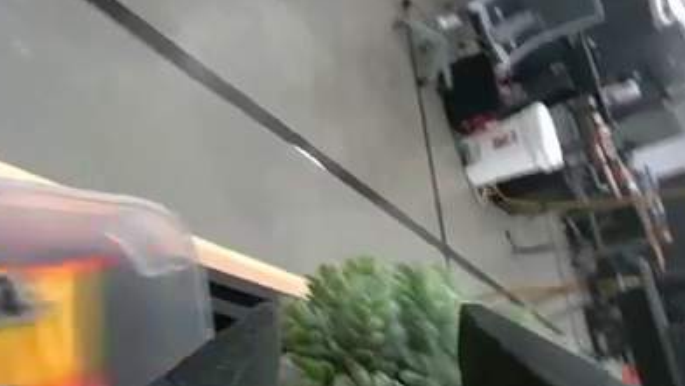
**Question:** Say the depth of the surface at 165,226. Roughly is fine. Tell me briefly.
**Answer:** 0.2 m.

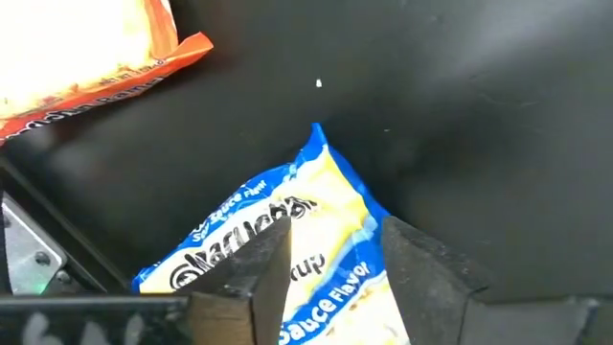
**Question:** Say the depth of the surface at 23,182. Roughly is fine. Tell me briefly.
**Answer:** 0.2 m.

